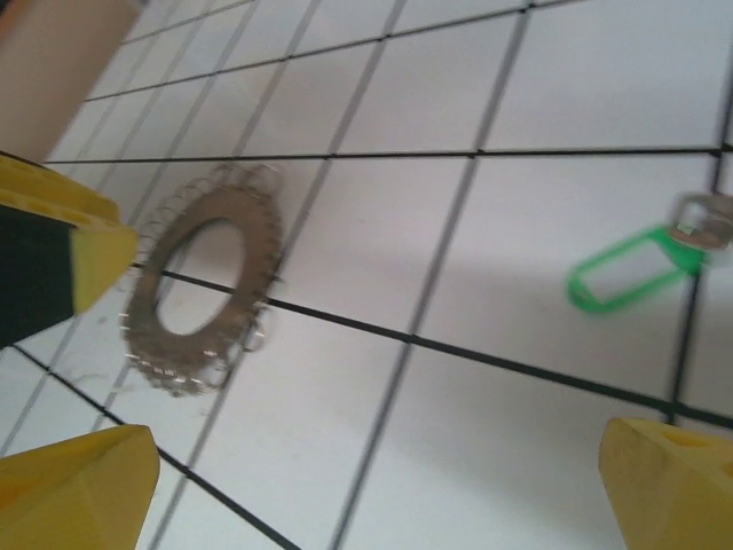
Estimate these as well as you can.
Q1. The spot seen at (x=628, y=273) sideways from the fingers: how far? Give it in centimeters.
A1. Right by 9.6 cm.

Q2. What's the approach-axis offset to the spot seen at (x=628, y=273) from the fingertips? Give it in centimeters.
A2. 8.4 cm.

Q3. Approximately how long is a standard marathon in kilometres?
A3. A standard marathon is approximately 42.2 kilometres long.

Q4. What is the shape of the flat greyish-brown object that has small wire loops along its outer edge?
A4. A flat ring

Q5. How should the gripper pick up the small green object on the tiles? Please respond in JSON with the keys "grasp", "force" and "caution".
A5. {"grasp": "close the fingers across its narrow sides", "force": "gentle", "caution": "it lies low on the surface, so approach slowly to avoid striking the tiles"}

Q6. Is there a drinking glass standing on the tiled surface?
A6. No, there is not.

